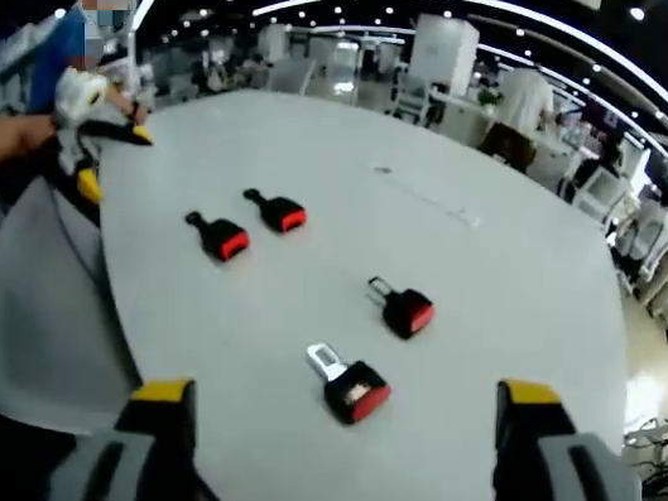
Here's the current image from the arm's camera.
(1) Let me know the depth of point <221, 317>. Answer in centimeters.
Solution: I'd estimate 29.2 cm.
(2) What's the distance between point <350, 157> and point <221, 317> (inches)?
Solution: Estimated: 21.8 in.
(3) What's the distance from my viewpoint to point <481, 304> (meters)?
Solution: Roughly 0.351 m from the viewpoint.
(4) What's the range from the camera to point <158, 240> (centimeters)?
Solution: Around 37.8 cm.
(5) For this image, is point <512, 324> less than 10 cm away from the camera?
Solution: no
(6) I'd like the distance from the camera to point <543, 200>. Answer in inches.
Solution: Close to 29.5 in.
